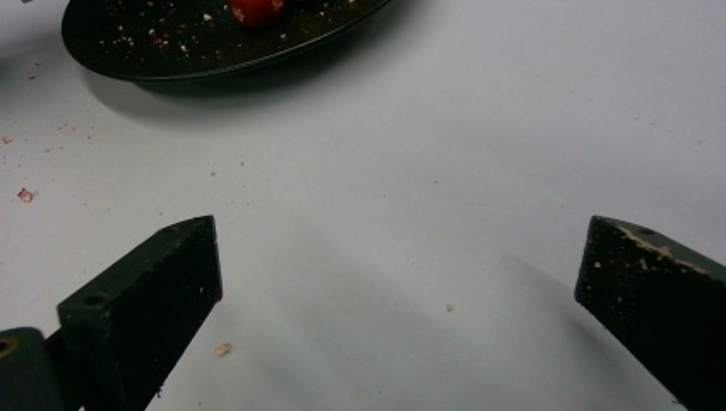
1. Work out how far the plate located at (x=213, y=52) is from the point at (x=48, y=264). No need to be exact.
0.11 metres
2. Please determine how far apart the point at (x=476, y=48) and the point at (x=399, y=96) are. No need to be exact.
0.05 metres
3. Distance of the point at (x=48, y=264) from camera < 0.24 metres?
Yes
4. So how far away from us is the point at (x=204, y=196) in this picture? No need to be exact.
0.15 metres
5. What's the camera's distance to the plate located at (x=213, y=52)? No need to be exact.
0.18 metres
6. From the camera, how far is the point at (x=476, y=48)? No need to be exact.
0.17 metres
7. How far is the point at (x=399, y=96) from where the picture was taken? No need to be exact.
0.16 metres
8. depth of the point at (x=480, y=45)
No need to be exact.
0.18 metres
